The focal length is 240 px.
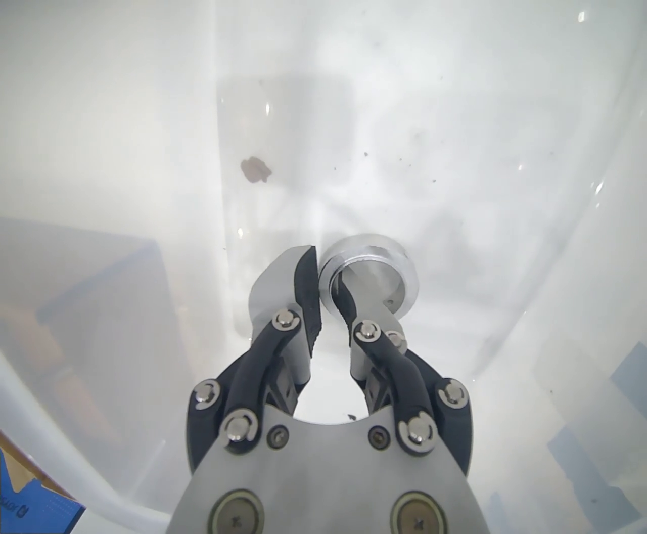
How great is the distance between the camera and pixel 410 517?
0.150 ft

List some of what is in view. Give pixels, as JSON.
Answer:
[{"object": "clear plastic tray", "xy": [152, 127]}, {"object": "silver metal ring", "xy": [374, 257]}]

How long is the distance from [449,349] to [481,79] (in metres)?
0.147

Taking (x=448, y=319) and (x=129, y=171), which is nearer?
(x=129, y=171)

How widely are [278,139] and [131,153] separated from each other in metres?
0.077

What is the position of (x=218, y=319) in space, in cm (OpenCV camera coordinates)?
(-6.9, 3.5, 16.3)

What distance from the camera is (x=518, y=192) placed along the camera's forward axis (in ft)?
0.361

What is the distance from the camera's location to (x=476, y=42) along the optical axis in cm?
8.6

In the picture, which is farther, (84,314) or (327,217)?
(84,314)

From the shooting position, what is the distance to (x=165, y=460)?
26.5 cm

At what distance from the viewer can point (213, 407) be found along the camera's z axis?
0.069 m

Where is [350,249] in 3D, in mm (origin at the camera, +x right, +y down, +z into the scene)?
(15, -10, 126)

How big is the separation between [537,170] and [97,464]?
495 millimetres

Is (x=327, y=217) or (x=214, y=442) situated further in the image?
(x=327, y=217)

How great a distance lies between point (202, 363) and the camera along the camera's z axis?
0.185 metres

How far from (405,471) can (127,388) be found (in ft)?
0.862

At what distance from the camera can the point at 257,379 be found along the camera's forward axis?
73mm

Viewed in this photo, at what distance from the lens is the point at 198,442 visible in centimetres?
6.3
